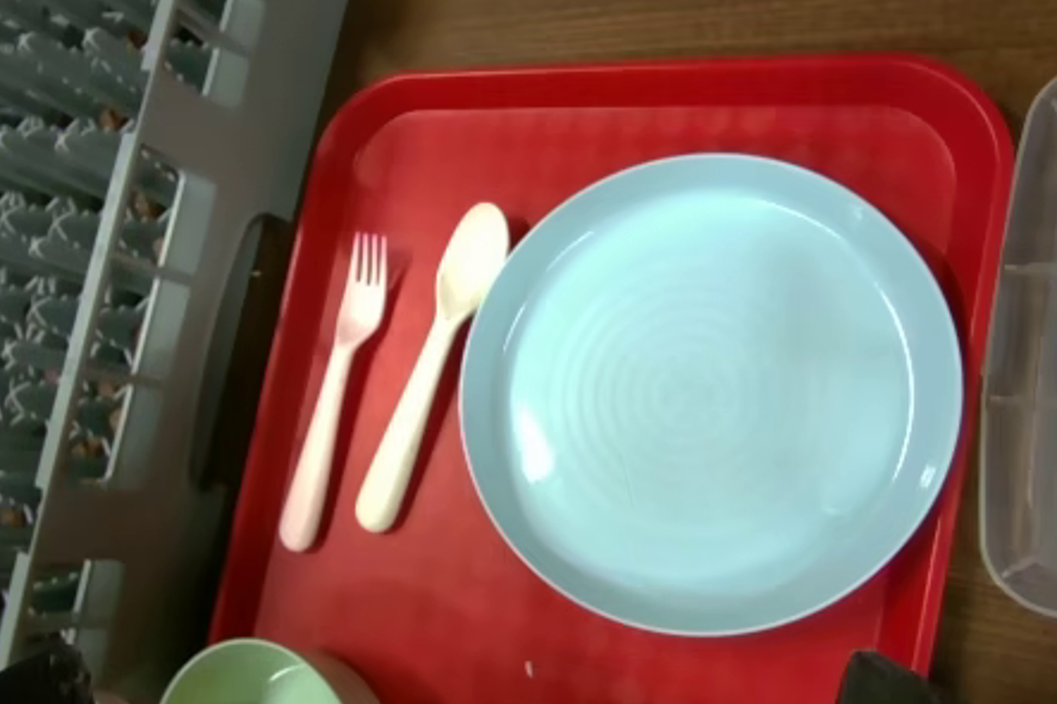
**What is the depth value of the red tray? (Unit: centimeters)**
31.9

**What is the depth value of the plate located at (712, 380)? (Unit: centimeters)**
30.2

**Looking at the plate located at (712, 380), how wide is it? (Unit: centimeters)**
18.4

